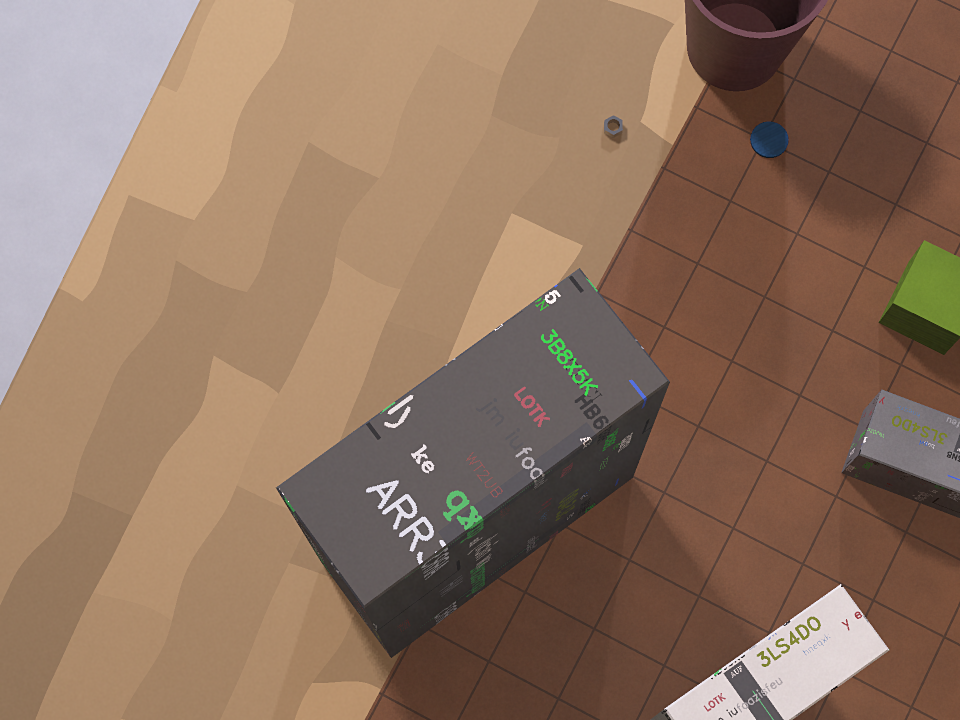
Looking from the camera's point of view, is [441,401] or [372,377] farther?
[372,377]

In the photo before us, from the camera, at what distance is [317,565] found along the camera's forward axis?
3.136 feet

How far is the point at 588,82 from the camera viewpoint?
101.8 cm

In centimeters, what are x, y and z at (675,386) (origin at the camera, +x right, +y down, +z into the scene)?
(10.0, 1.4, 97.6)

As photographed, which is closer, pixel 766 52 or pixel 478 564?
pixel 478 564

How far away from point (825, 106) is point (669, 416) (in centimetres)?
19.0

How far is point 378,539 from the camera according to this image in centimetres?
74.7

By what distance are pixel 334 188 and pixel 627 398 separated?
0.981 feet

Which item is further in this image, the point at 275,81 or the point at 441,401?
the point at 275,81

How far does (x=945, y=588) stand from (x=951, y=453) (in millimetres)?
76

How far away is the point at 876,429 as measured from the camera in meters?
0.92

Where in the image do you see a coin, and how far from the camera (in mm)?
(769,139), 1006 mm

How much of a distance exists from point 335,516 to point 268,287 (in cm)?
26.7

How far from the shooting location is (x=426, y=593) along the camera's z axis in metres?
0.82

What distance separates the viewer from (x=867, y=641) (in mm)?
764

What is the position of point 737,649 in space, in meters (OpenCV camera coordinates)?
(0.127, 0.143, 0.943)

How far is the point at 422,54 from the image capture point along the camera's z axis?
40.28 inches

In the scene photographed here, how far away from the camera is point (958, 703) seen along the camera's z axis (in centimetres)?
93.6
